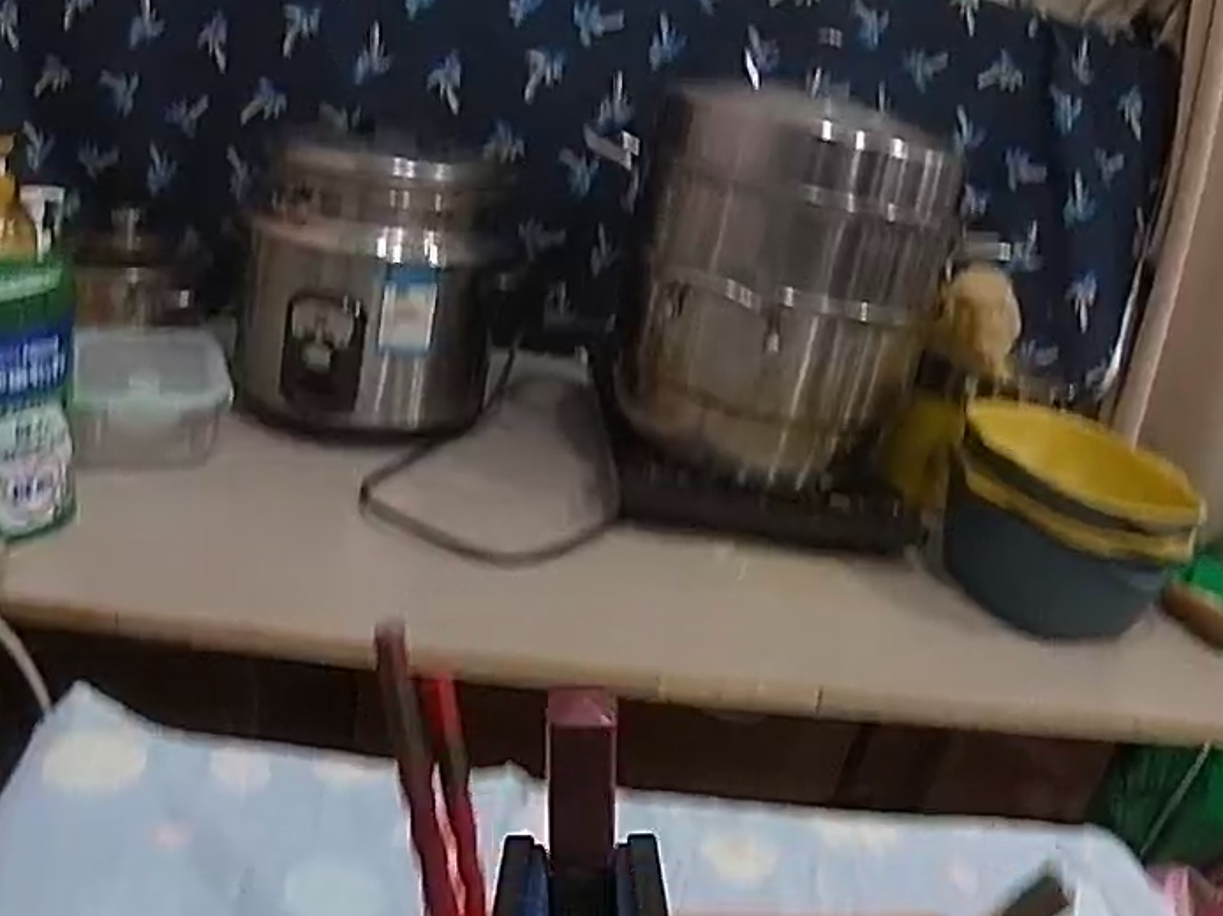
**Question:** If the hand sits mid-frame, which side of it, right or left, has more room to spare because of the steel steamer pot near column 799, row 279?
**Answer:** left

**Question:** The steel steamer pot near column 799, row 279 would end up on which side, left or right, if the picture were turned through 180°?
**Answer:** left

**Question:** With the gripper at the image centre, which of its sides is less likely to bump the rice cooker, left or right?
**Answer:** right

